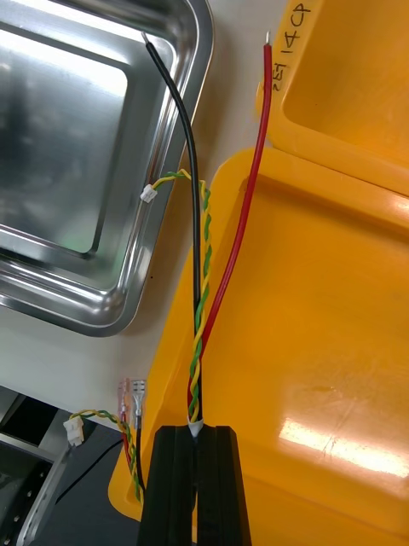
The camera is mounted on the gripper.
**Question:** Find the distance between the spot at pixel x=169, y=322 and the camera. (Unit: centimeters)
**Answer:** The depth is 22.3 cm.

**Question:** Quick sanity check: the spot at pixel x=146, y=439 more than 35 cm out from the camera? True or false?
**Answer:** false

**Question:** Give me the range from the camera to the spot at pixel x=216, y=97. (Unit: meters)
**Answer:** Approximately 0.240 m.

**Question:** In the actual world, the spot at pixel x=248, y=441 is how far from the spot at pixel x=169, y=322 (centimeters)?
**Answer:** roughly 17.5 cm

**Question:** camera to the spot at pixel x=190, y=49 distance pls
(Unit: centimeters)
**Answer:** It's 21.6 cm away.

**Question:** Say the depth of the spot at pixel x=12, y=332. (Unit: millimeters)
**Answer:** Close to 322 mm.

